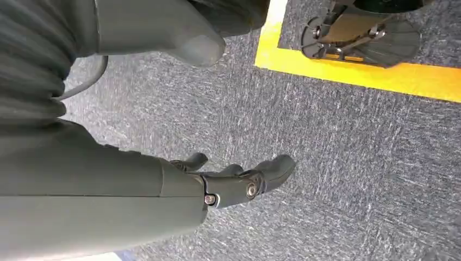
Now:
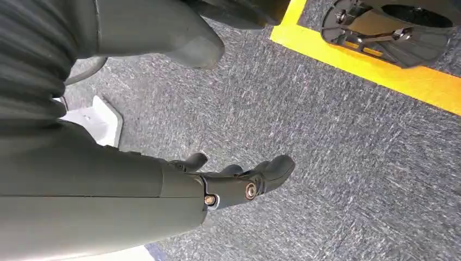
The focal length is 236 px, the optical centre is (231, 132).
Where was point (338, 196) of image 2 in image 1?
[355, 205]
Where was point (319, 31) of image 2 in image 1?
[299, 50]
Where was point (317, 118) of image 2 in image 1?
[316, 131]
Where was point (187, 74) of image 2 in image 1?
[181, 113]
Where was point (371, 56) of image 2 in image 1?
[353, 62]
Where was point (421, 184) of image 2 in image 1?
[436, 177]
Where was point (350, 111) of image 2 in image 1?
[346, 117]
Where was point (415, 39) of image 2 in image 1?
[390, 40]
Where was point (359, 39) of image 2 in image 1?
[338, 49]
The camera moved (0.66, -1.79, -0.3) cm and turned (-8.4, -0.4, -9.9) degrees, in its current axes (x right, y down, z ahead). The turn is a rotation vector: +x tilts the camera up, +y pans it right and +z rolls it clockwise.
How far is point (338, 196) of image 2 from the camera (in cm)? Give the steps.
Same point in image 1: (355, 205)
Lens distortion: small
With the camera's turn undone = (355, 205) rotated by (8.4, 0.4, 9.9) degrees = (341, 188)
Shift in y = 188 - 196 = -8 px, too small to triangulate
Depth by eye ≈ 62.2 cm
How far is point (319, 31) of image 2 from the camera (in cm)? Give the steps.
Same point in image 1: (299, 50)
Lens distortion: small
With the camera's turn undone = (299, 50) rotated by (8.4, 0.4, 9.9) degrees = (322, 23)
Shift in y = 23 - 31 = -8 px, too small to triangulate
Depth by eye ≈ 59.5 cm
